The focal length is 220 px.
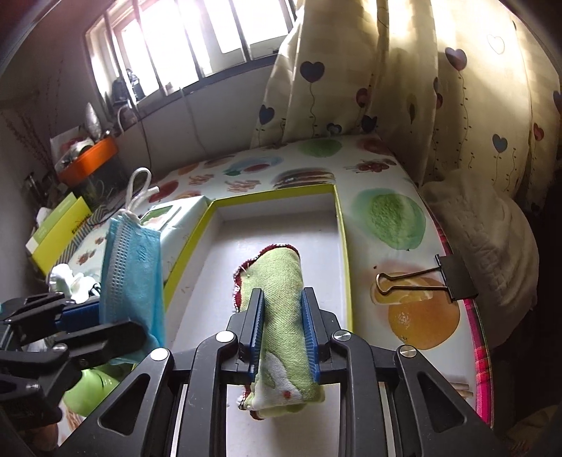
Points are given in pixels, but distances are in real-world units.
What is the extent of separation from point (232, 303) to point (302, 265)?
0.238ft

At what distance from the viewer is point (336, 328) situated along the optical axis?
86mm

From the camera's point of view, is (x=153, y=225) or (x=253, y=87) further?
(x=253, y=87)

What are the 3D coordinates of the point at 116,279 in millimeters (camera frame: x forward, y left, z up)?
(90, 88, -22)

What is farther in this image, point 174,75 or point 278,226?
point 174,75

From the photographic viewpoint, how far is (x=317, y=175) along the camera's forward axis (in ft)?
1.046

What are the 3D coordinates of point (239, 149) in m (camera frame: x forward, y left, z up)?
(0.551, 0.115, 0.246)

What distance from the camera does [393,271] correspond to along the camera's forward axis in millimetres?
169

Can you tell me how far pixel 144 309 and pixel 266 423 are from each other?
0.345ft

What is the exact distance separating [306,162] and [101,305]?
14.06 inches

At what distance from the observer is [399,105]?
0.378m

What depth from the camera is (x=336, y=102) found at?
368 mm

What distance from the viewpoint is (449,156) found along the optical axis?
43.5 centimetres

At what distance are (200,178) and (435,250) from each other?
0.444 meters

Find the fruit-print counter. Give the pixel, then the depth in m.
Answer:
(386,214), 0.221 m

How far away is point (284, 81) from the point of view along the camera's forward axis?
0.372 meters

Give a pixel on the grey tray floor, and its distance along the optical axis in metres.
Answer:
(281, 225), 0.245 metres

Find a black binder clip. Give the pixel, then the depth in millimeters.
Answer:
(453,281), 141 millimeters

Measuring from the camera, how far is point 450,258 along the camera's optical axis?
158 millimetres

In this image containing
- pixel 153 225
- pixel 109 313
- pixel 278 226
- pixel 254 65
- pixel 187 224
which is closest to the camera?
pixel 109 313
